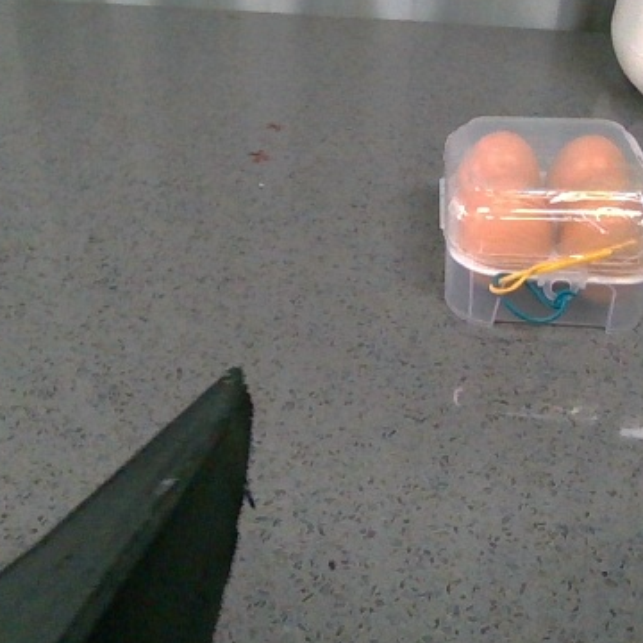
1. Say whether the arm needs to shift left or right to align with the box at 554,202.
right
2. Along the approach direction, how far must the gripper still advance to reach the box at 554,202? (Unit: cm) Digits only.
19.9
